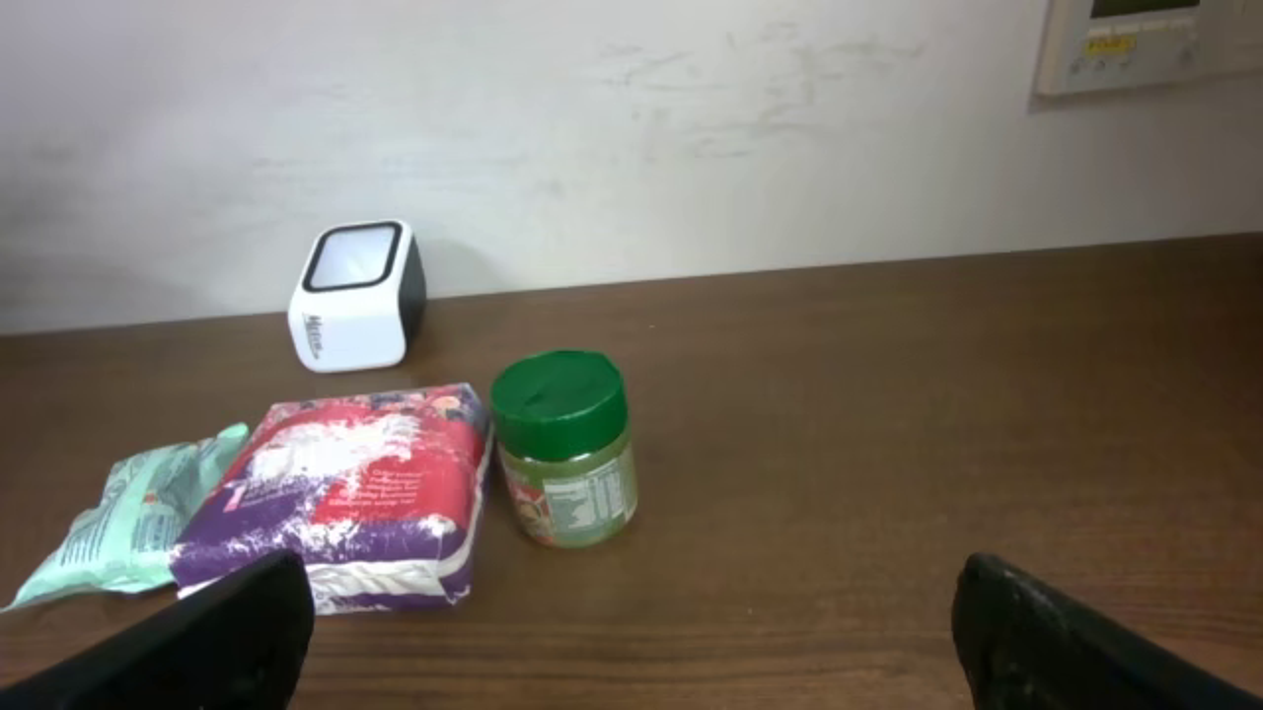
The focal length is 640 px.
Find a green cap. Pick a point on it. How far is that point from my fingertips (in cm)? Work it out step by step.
Where the fingertips would meet: pixel (624, 588), depth ~ 9.5 cm
Green cap: pixel (559, 397), depth ~ 30.5 cm
Forward = object depth - fingertip depth = 30.5 - 9.5 = 21.0 cm
Right of the fingertips ~ -3.1 cm
Down from the fingertips ~ -1.4 cm
Distance = sqrt(forward**2 + right**2 + down**2) = sqrt(21.0**2 + (-3.1)**2 + (-1.4)**2) = 21.3 cm
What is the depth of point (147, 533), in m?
0.32
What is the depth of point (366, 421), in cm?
35.1
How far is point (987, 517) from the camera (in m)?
0.32
